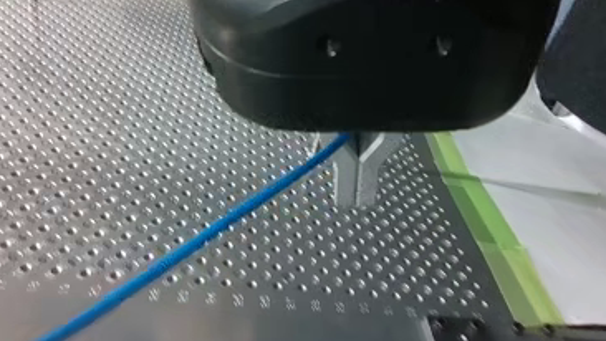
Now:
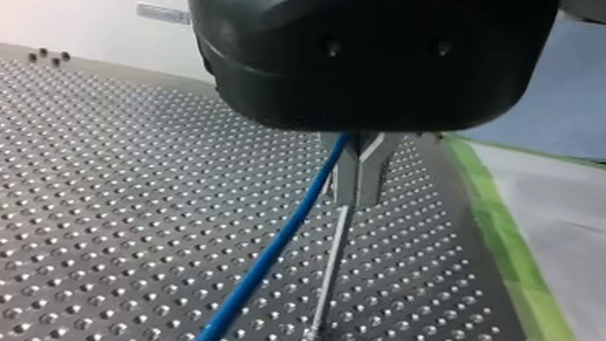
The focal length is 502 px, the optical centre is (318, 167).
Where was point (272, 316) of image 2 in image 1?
[287, 146]
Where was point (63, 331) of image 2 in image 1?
[174, 150]
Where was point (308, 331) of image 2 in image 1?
[310, 152]
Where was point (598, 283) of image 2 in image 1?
[484, 134]
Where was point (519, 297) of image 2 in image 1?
[433, 139]
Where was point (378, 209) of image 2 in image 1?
hidden
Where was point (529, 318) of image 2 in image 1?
[437, 149]
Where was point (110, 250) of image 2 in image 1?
[180, 110]
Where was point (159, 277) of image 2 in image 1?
[216, 125]
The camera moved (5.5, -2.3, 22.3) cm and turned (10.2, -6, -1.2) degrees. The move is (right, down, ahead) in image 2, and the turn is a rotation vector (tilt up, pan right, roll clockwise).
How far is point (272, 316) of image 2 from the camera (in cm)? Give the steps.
In image 1: (287, 146)
Lens distortion: small
Without the rotation = (287, 146) rotated by (-10.2, 6, 1.2) degrees = (339, 236)
Parallax in y = 236 - 316 = -80 px
Pixels from centre = 236 - 167 = 69 px
Depth = (focal length · move down - pixels from centre · move ahead) / parallax = (502 · (-2.3) - 69 · 22.3) / (-80) = (-1154.6 - 1538.7) / (-80) = -2693.3 / (-80) = 33.7 cm
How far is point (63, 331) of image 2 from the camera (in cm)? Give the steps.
In image 1: (174, 150)
Lens distortion: small
Without the rotation = (174, 150) rotated by (-10.2, 6, 1.2) degrees = (228, 237)
Parallax in x = 228 - 63 = 165 px
Pixels from centre = 228 - 318 = -90 px
Depth = (focal length · move right - pixels from centre · move ahead) / parallax = (502 · 5.5 - (-90) · 22.3) / 165 = (2761 - (-2007)) / 165 = 4768 / 165 = 28.9 cm
